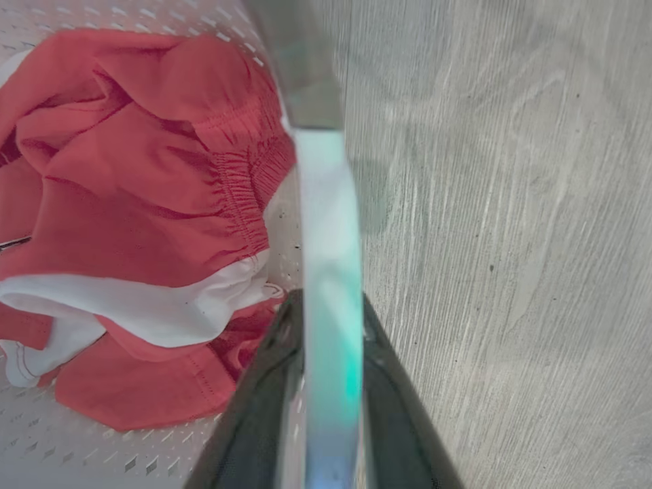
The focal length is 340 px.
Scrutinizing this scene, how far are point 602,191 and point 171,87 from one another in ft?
0.75

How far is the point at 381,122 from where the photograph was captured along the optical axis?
191mm

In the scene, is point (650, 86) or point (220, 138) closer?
point (220, 138)

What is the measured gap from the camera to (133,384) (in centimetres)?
17.1

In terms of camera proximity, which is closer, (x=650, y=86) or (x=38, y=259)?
(x=38, y=259)

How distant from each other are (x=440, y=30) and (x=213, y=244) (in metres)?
0.16

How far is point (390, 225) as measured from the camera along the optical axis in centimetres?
21.0

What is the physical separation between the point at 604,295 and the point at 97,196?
285 millimetres

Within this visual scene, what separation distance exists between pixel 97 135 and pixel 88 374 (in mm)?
123

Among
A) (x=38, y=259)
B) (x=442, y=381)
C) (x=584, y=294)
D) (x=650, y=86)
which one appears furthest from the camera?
(x=442, y=381)

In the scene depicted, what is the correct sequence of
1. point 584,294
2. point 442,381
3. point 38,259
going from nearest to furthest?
point 38,259, point 584,294, point 442,381

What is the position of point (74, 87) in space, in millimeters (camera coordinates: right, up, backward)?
(-115, 72, -148)

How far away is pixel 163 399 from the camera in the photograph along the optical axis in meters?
0.17

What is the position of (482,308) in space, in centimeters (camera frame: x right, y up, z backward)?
(10.2, -4.2, -22.1)

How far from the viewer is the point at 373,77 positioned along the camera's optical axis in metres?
0.18

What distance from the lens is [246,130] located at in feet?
0.48

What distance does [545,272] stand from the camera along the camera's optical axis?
20.7cm

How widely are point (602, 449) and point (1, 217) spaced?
416 millimetres

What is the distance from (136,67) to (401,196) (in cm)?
14.9

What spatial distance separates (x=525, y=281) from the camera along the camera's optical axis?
21.1 centimetres

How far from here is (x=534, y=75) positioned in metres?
0.17

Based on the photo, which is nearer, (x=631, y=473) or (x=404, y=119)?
(x=404, y=119)

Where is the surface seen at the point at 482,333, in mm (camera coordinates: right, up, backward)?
(105, -60, -227)
